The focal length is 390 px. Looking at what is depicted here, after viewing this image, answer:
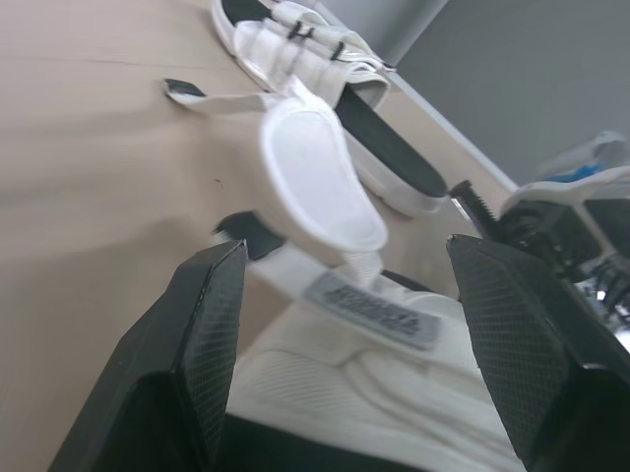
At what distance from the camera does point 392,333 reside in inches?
4.54

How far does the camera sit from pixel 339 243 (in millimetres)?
135

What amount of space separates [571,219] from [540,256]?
26 mm

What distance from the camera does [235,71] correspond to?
0.341m

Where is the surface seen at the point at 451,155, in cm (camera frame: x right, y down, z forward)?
(19.4, -11.6, 56.8)

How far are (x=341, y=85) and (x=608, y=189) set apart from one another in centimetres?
18.7

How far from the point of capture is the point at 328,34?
30.7cm

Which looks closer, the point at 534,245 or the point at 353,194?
the point at 353,194

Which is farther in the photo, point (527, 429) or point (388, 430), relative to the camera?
point (388, 430)

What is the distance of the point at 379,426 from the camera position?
0.099 m

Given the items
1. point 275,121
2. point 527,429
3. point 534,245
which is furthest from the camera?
point 534,245

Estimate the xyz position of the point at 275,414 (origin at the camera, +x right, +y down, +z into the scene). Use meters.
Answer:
(-0.011, 0.044, 0.095)

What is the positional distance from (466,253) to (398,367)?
3.9 cm

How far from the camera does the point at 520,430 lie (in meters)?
0.069

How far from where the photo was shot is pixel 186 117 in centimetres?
24.0

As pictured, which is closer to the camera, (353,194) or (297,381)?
(297,381)

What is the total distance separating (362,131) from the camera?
30.1 centimetres

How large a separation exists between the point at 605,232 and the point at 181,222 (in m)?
0.219

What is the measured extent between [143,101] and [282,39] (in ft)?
0.428

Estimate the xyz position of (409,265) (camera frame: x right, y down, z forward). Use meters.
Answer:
(0.065, 0.022, 0.276)

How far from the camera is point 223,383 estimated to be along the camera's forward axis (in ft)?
0.254

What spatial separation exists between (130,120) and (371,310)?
0.543 ft

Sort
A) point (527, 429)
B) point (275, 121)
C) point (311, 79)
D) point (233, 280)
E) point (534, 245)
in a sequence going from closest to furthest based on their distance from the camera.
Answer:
point (527, 429) < point (233, 280) < point (275, 121) < point (534, 245) < point (311, 79)
